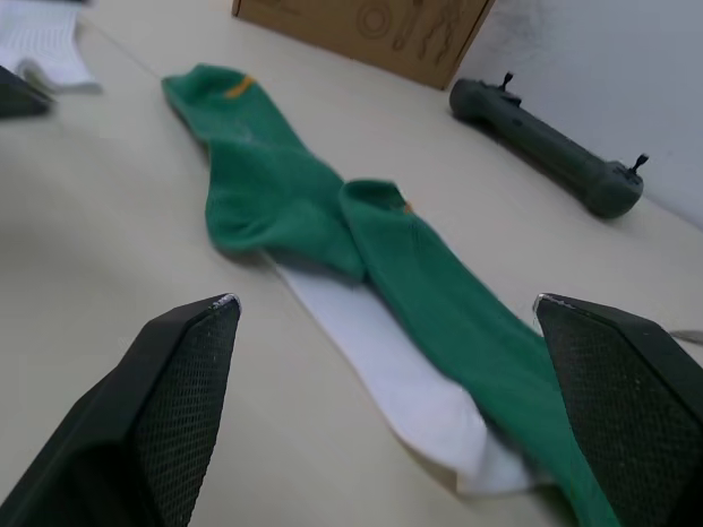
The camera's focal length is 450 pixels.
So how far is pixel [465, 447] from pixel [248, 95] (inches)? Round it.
12 in

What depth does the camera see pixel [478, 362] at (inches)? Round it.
8 in

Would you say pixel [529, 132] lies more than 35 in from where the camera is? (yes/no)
No

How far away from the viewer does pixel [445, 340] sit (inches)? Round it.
9 in

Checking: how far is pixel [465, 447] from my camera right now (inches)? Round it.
7 in

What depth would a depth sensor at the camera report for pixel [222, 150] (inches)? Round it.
10 in

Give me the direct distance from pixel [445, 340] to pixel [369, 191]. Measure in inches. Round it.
4 in

